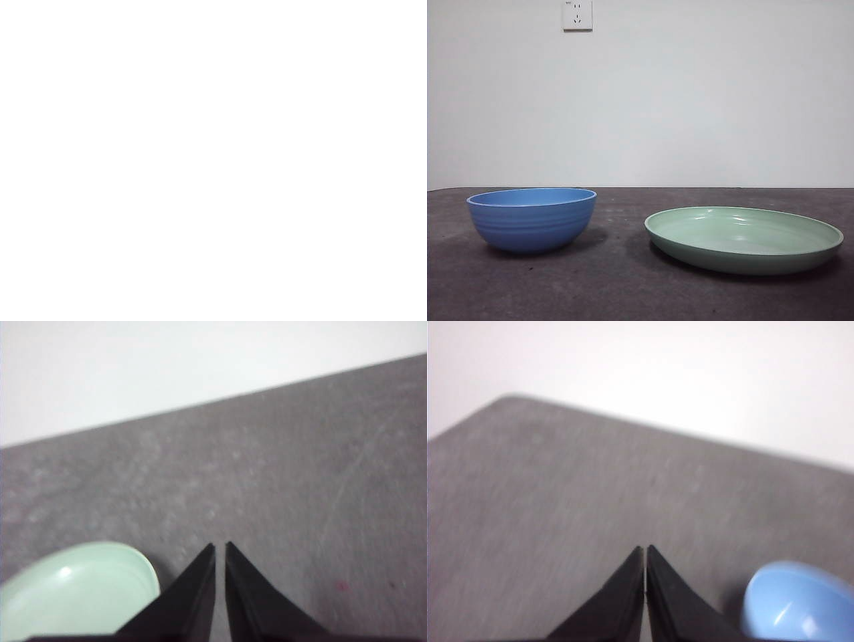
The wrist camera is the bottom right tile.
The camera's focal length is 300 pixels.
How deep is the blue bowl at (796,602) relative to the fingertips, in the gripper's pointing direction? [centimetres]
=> 14.5 cm
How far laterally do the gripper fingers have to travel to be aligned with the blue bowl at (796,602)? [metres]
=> right 0.155 m
